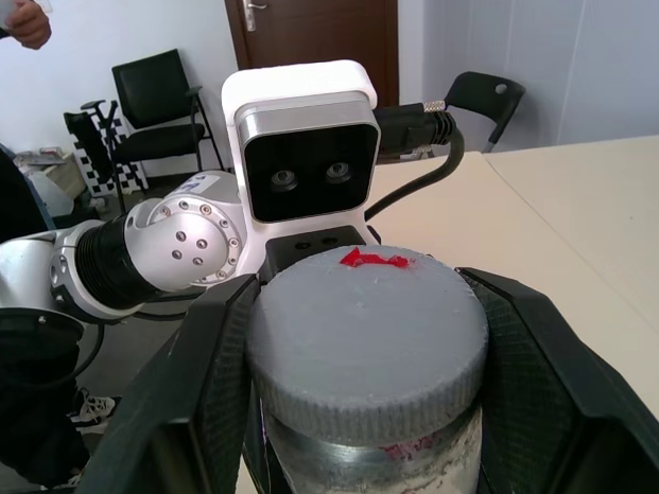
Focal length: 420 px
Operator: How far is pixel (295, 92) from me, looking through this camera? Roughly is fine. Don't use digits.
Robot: one hundred twenty-seven millimetres
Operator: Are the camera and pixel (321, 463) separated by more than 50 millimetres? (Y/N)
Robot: Y
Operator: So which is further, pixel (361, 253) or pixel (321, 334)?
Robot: pixel (361, 253)
